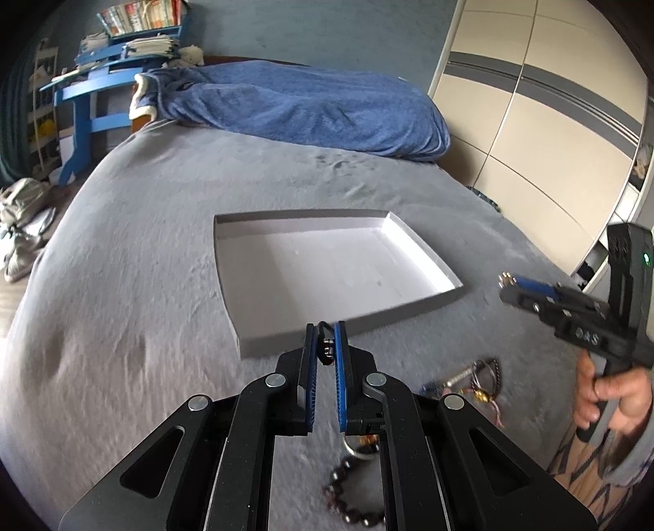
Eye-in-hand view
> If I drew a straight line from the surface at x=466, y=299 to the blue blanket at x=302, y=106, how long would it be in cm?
88.8 centimeters
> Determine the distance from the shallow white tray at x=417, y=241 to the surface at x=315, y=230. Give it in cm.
16.3 centimeters
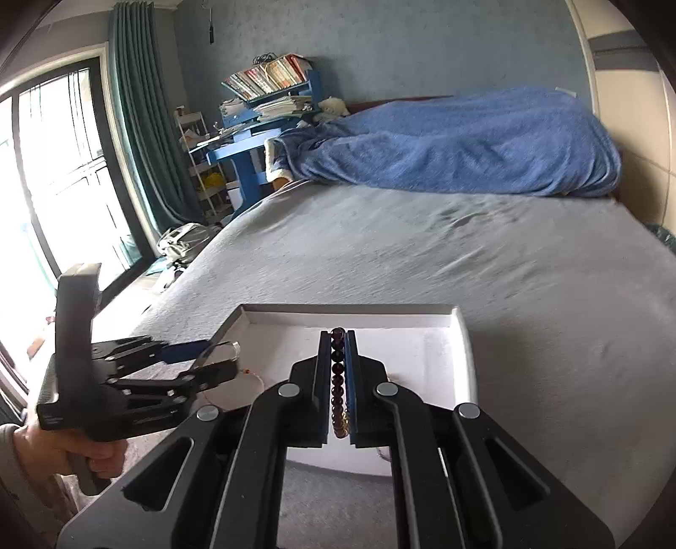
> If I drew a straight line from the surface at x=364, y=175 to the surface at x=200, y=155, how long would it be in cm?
168.2 centimeters
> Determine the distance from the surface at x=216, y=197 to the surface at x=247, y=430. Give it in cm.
232.1 centimeters
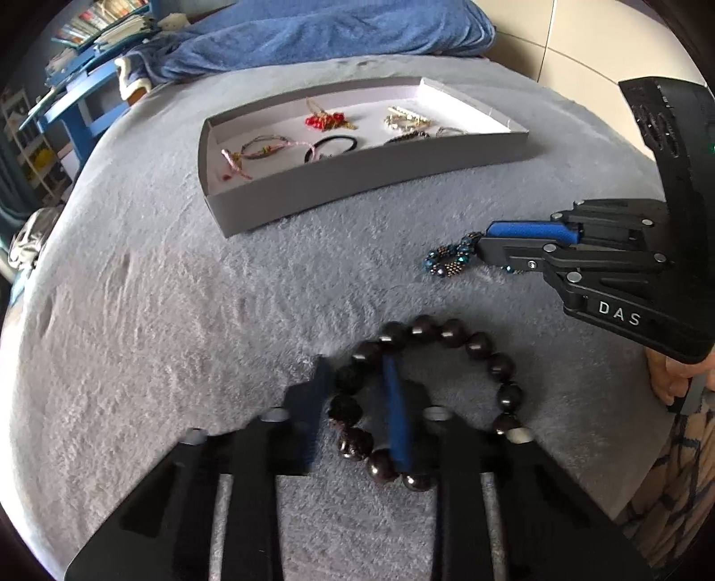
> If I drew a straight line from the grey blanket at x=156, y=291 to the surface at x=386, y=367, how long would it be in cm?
15.2 centimeters
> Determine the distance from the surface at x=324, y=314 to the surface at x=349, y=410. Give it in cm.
5.1 centimeters
